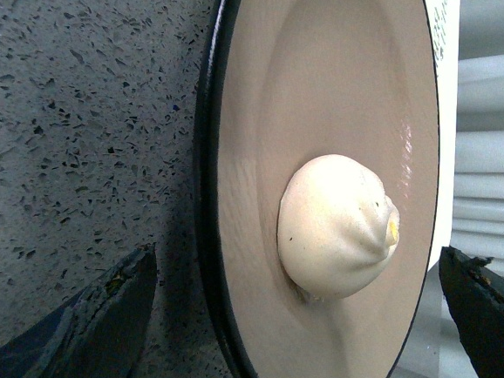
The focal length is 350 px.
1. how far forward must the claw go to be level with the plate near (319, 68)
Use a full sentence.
The fingertips would draw even with the plate near (319, 68) after a forward move of 9.3 centimetres.
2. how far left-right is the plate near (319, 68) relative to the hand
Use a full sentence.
Measured sideways from the fingers, the position of the plate near (319, 68) is 1.9 centimetres to the right.
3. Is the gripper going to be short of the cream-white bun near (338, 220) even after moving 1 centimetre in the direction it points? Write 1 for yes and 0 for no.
1
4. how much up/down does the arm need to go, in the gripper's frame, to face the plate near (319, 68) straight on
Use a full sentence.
In the gripper frame, the vertical correction needed to align with the plate near (319, 68) is 3.3 centimetres up.
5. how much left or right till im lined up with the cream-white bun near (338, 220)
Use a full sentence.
The off-center distance of the cream-white bun near (338, 220) from the gripper centerline is 1.9 centimetres to the right.
